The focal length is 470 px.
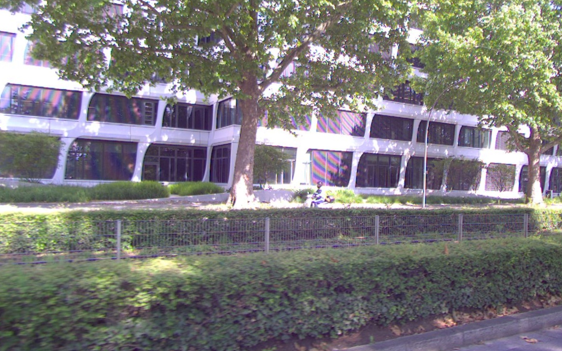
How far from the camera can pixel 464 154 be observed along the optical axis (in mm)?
49318

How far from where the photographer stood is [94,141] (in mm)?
38329

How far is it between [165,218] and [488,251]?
24.2 ft

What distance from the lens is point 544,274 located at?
6.02 meters

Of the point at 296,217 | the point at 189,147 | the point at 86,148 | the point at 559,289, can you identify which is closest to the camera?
the point at 559,289

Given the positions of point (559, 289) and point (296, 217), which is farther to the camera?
point (296, 217)

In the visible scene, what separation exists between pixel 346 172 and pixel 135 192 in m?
20.3

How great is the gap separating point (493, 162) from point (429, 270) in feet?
145

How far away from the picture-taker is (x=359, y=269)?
4542 millimetres

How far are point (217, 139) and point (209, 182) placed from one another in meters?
5.78

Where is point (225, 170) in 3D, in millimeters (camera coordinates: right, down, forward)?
(-4442, -331, 38584)

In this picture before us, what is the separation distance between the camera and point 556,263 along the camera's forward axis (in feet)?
20.1

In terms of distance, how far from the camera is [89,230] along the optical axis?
10.1 meters

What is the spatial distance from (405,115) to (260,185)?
2003 cm

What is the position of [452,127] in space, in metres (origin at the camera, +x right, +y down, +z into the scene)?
(17.88, -4.79, 48.66)

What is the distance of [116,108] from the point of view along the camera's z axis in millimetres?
44184

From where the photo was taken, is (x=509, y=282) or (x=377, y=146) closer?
(x=509, y=282)

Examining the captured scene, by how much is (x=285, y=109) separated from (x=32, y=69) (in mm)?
21818

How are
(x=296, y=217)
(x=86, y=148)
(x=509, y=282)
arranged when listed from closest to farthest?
(x=509, y=282)
(x=296, y=217)
(x=86, y=148)

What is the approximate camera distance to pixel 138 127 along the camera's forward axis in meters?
39.5

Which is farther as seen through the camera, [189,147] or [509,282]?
[189,147]

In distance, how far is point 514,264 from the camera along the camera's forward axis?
5705 mm

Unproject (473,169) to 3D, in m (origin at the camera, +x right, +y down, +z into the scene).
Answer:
(18.19, -0.61, 43.81)
